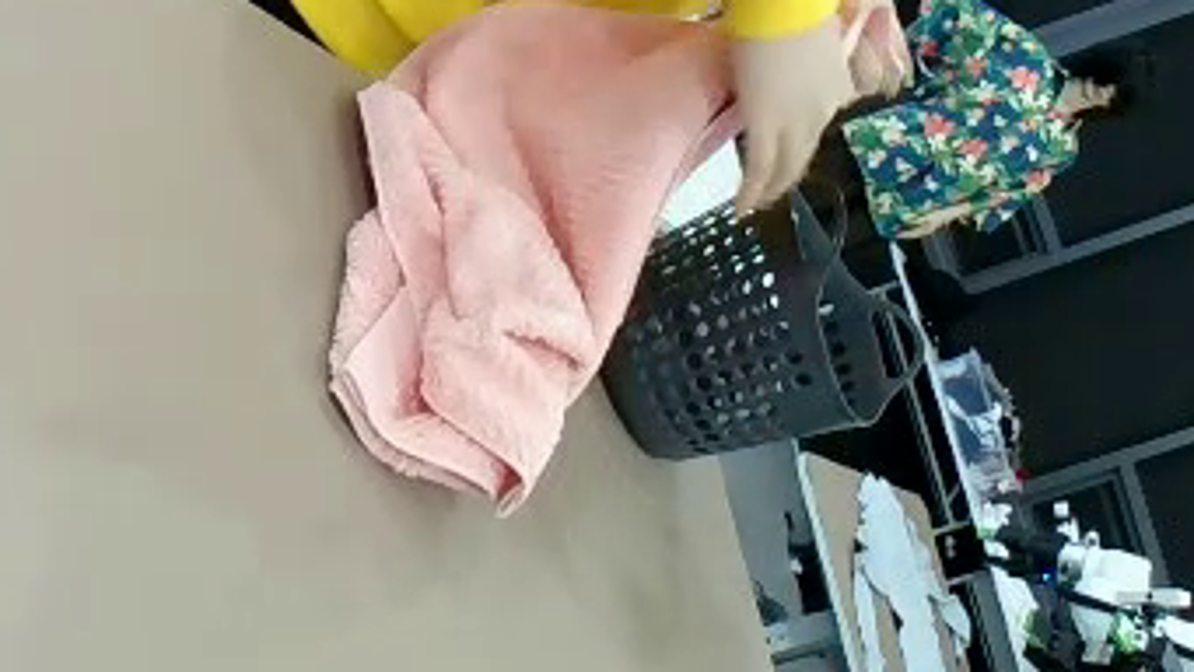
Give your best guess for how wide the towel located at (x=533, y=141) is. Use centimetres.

20.0cm

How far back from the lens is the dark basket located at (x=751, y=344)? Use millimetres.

1043mm

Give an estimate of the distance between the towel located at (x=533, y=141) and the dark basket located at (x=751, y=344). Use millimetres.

286mm

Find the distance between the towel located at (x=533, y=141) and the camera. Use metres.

0.836m

